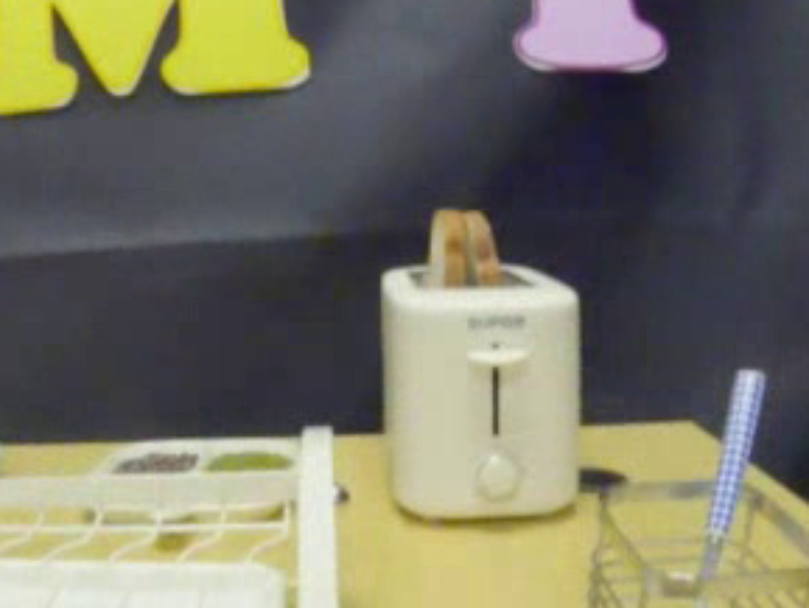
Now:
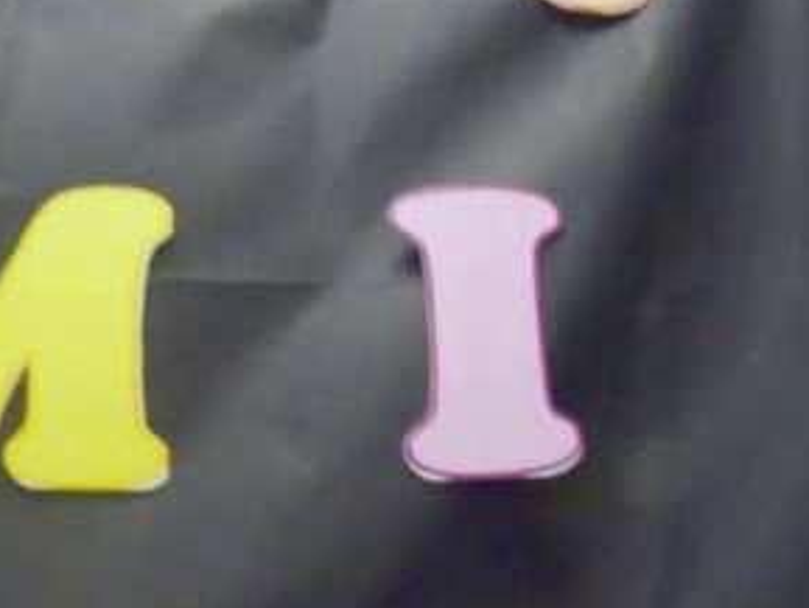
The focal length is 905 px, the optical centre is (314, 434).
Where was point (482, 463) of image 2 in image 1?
[583, 58]
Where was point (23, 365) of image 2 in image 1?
out of view
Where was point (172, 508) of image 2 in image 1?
[315, 102]
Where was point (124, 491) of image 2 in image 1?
[273, 89]
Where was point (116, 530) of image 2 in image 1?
[267, 125]
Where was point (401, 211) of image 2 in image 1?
out of view
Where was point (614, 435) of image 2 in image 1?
[692, 53]
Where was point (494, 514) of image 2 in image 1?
[593, 110]
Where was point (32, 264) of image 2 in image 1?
out of view
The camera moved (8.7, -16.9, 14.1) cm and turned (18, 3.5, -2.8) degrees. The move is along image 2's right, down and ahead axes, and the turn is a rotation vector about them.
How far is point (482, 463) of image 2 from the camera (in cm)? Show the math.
Match in image 1: (583, 58)
Lens distortion: too large to triangulate
Depth ≈ 80.0 cm
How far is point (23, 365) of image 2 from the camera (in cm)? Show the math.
Match in image 1: out of view, so can't triangulate
Depth ≈ 78.0 cm
